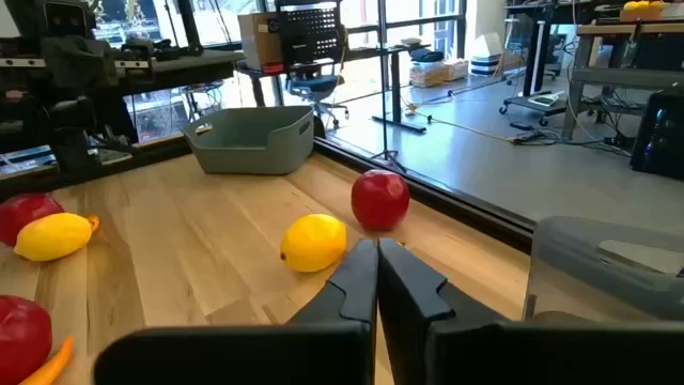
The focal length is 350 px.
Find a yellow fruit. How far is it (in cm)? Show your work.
Position in the image: (314, 240)
Edges: (282, 242), (346, 242)
Apparent size = 346 − 282 = 64 px
Physical size ≈ 6.1 cm
Depth = focal length × physical size / apparent size = 350 × 6.1 / 64 = 33.4 cm
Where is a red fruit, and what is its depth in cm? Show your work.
Position in the image: (381, 198)
Edges: (380, 170), (380, 230)
Apparent size = 230 − 170 = 60 px
Physical size ≈ 6.6 cm
Depth = focal length × physical size / apparent size = 350 × 6.6 / 60 = 38.5 cm
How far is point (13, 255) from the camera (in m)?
0.411
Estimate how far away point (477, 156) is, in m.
2.774
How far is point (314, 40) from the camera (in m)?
2.423
